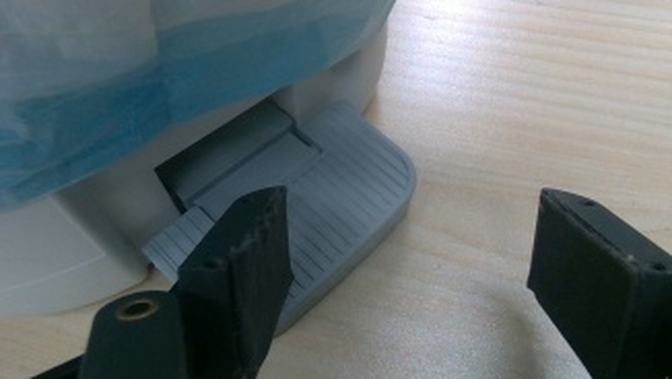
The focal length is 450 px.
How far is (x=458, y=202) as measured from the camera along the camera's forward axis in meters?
0.14

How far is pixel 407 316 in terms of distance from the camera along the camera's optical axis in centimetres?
11.7

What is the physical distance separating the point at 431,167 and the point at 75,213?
0.328 feet

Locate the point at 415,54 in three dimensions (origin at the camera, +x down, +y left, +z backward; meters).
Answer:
(-0.054, -0.032, -0.177)

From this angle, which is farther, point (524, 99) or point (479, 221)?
point (524, 99)

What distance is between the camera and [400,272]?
12.4 cm

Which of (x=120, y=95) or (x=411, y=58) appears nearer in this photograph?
(x=120, y=95)

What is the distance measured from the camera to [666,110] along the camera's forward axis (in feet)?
0.50

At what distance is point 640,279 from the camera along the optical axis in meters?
0.06

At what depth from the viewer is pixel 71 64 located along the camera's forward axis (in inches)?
2.57

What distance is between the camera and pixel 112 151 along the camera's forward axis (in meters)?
0.07

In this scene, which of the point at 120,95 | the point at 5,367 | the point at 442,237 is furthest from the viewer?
the point at 442,237

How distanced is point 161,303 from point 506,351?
0.08 meters

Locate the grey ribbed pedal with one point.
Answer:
(347, 190)

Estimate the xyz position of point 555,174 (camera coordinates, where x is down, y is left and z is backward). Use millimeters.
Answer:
(-5, -71, -139)

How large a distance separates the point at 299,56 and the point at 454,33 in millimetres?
123

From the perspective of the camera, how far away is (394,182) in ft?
0.37

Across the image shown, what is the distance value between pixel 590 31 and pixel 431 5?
68mm
